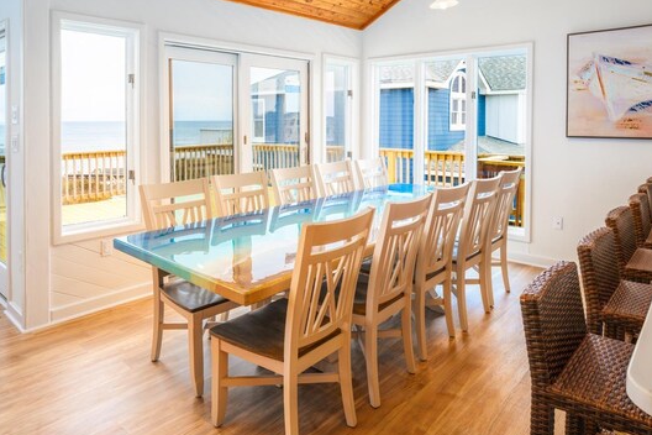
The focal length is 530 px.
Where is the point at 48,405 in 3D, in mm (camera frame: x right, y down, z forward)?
(-1368, 929, 2582)

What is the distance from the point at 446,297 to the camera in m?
3.39

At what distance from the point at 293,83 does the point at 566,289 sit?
4536mm

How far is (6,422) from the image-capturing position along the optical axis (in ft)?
8.00

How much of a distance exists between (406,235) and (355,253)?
446mm

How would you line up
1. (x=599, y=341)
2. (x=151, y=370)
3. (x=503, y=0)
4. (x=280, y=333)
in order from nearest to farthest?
(x=599, y=341), (x=280, y=333), (x=151, y=370), (x=503, y=0)

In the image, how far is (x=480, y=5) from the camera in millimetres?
5313

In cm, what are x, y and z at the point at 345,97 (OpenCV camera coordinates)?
(23, -143, 634)

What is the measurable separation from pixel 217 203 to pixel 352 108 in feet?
11.2

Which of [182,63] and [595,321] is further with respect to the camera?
[182,63]

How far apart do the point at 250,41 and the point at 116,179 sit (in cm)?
184

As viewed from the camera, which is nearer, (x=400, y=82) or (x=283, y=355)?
(x=283, y=355)

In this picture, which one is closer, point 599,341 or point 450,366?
point 599,341

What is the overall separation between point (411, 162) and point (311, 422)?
14.2 ft

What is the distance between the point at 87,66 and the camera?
12.7 feet

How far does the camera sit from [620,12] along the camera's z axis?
14.9 feet

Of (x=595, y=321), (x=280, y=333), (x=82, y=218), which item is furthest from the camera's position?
(x=82, y=218)

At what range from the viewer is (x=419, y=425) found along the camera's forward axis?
8.01 feet

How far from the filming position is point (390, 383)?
2.84 metres

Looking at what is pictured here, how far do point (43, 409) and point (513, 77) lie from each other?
490cm

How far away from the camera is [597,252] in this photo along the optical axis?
73.8 inches

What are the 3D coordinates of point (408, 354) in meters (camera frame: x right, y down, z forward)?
(0.45, 0.75, 2.93)

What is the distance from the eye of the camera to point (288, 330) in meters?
2.08
